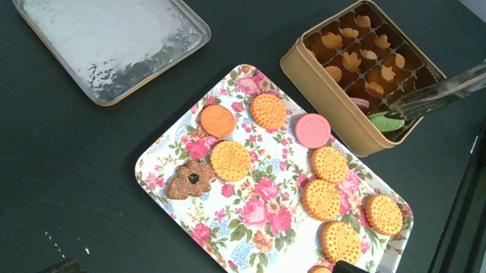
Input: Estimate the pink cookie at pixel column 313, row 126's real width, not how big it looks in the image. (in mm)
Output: Approx. 47 millimetres.
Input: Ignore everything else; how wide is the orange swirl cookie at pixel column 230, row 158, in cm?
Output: Approx. 4.7 centimetres.
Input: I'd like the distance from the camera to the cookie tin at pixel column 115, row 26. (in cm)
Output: Approx. 37.3 centimetres.
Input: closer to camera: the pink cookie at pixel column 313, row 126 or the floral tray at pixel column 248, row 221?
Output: The floral tray.
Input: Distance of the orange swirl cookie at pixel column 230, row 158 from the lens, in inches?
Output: Approx. 13.1 inches.
